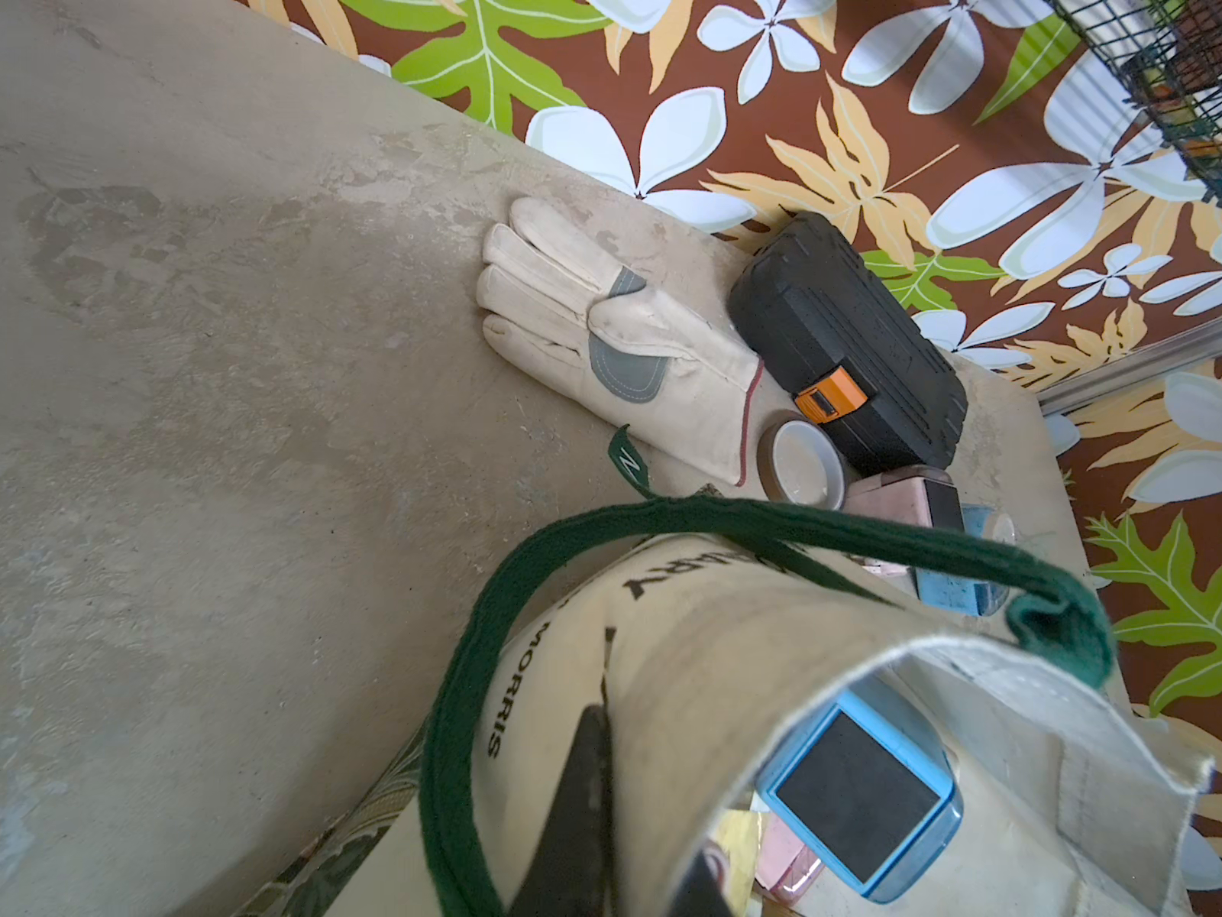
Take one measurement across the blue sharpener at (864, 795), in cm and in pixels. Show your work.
Real size: about 6.4 cm
Opposite edges: (811, 848), (933, 729)
Apparent size = sqrt((933 - 811)^2 + (848 - 729)^2) = 170 px
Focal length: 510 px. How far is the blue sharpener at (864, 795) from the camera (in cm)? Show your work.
Depth = focal length * real size / apparent size = 510 * 6.4 / 170 = 19.2 cm
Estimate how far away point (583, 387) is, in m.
0.366
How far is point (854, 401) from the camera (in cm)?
43.8
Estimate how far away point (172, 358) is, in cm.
26.3
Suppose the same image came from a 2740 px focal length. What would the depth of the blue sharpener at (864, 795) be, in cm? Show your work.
Depth = focal length * real size / apparent size = 2740 * 6.4 / 170 = 103.2 cm
